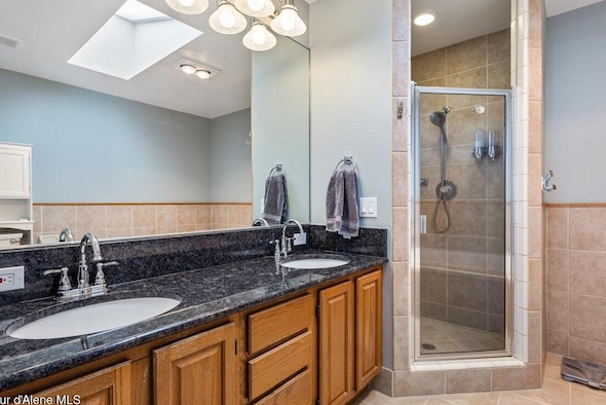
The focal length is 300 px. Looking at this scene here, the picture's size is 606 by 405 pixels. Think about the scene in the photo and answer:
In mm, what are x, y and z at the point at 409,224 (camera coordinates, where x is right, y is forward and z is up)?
(636, 1810, -132)

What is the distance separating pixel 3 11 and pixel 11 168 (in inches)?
21.1

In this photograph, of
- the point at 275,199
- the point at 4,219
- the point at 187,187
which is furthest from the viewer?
the point at 275,199

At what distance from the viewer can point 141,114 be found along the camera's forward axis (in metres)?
1.36

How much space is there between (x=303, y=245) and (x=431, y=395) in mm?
1179

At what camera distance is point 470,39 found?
8.51 feet

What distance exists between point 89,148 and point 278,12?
4.64 feet

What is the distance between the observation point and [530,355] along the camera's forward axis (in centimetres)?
186

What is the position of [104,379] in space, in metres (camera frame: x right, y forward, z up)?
(-0.47, 0.72, -0.42)

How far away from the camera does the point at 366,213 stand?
1.90 metres

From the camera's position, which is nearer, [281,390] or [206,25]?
[281,390]

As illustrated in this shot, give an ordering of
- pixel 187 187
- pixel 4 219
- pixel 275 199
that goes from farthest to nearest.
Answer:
pixel 275 199
pixel 187 187
pixel 4 219

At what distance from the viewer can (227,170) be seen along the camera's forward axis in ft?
5.59

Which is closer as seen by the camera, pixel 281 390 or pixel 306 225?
pixel 281 390

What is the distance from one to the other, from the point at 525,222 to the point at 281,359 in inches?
65.5

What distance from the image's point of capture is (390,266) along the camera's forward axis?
1.80 metres

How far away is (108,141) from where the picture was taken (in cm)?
127

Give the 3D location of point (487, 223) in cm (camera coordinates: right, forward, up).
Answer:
(131, 215, -15)

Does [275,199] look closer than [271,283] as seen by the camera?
No

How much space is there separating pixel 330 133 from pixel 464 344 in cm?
172

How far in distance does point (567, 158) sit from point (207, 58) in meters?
2.56

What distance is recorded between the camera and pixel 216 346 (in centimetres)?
96

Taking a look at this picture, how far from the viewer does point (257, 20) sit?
72.1 inches
